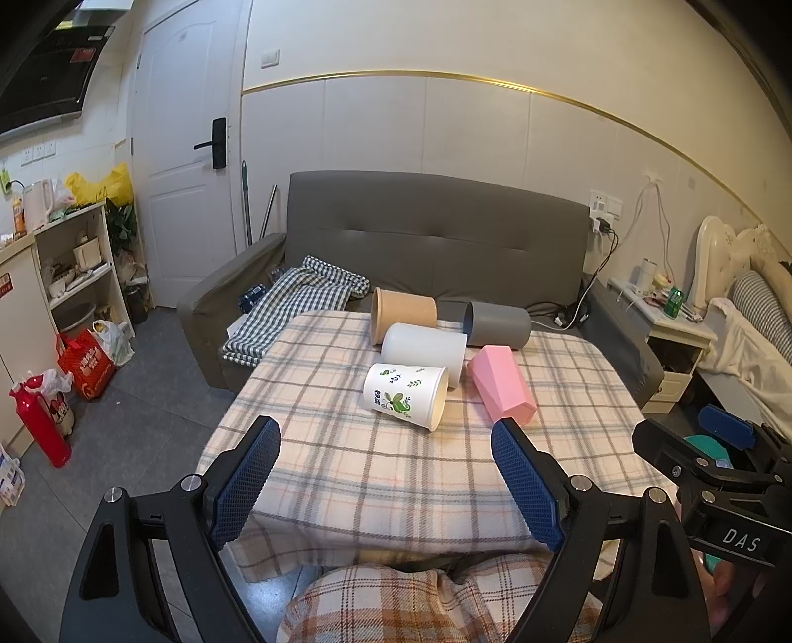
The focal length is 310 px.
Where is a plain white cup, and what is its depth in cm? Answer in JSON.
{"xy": [425, 350], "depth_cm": 36.4}
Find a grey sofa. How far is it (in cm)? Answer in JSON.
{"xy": [435, 238], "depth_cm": 102.5}
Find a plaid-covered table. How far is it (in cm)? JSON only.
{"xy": [375, 474], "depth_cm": 27.7}
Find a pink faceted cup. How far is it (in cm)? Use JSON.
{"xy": [501, 384], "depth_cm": 32.6}
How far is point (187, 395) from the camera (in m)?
1.025
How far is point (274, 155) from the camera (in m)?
1.059
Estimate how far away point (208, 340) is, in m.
0.801
